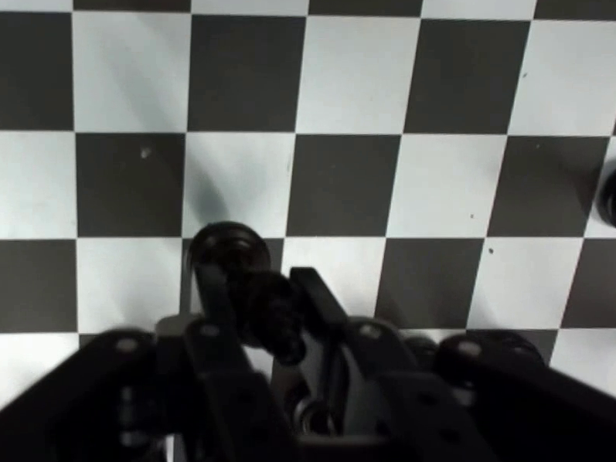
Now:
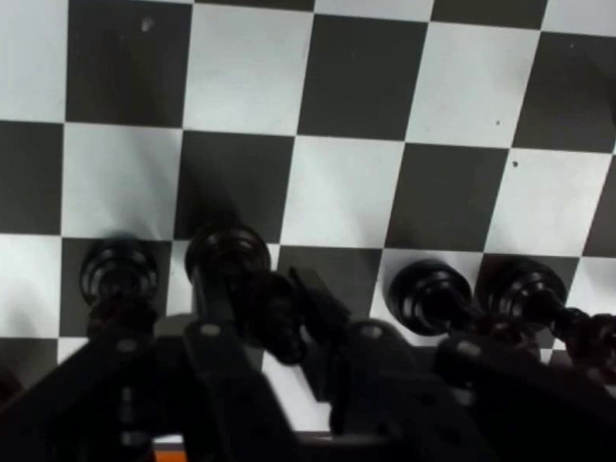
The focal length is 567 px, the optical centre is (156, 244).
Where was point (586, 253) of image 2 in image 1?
[564, 325]
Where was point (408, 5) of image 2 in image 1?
[382, 120]
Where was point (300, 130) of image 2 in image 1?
[288, 231]
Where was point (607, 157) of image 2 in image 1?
[579, 240]
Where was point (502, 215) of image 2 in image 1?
[482, 296]
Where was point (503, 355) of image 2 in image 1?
on the gripper
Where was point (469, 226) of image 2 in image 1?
[451, 307]
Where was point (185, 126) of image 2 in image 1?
[185, 235]
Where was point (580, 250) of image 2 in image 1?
[558, 323]
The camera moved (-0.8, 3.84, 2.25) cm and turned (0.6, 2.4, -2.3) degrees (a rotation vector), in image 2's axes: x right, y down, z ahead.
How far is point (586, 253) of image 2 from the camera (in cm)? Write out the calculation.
In image 1: (564, 325)
Lens distortion: small
With the camera's turn undone = (564, 325) rotated by (-0.6, -2.4, 2.3) degrees = (526, 344)
Shift in y = 344 - 253 = 91 px
Pixels from centre = 344 - 244 = 100 px
Depth = (focal length * move down - pixels from centre * move ahead) / shift = (567 * 3.84 - 100 * 2.25) / 91 = (2177.28 - 225) / 91 = 1952.28 / 91 = 21.5 cm
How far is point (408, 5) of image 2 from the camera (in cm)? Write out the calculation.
In image 1: (382, 120)
Lens distortion: small
With the camera's turn undone = (382, 120) rotated by (-0.6, -2.4, 2.3) degrees = (359, 137)
Shift in y = 137 - 5 = 132 px
Pixels from centre = 137 - 244 = -107 px
Depth = (focal length * move down - pixels from centre * move ahead) / shift = (567 * 3.84 - (-107) * 2.25) / 132 = (2177.28 - (-240.75)) / 132 = 2418.03 / 132 = 18.3 cm
